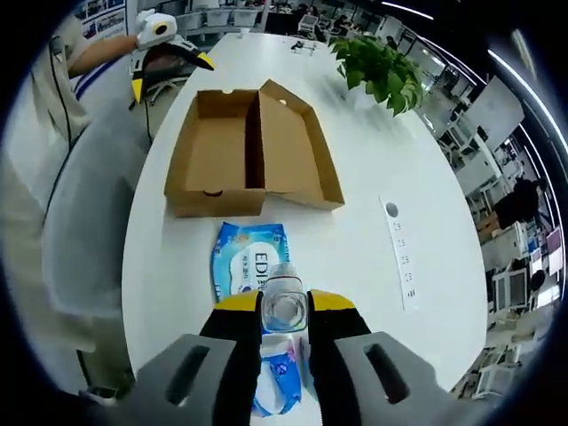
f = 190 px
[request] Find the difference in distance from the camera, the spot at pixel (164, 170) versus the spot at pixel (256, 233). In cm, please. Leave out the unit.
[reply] 5.6
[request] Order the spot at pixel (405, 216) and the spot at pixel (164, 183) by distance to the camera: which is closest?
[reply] spot at pixel (164, 183)
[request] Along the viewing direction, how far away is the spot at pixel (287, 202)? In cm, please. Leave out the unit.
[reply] 36.6
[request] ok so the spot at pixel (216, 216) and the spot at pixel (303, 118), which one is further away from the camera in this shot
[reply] spot at pixel (303, 118)
